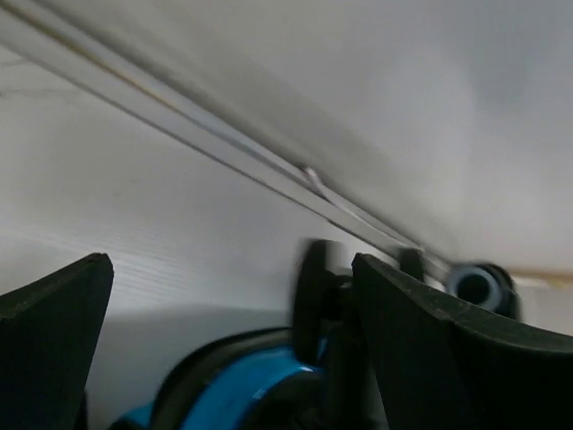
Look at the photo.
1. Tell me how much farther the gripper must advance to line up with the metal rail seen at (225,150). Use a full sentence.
The approach-axis offset between the TCP and the metal rail seen at (225,150) is 222 millimeters.
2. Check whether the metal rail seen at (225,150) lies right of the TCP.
no
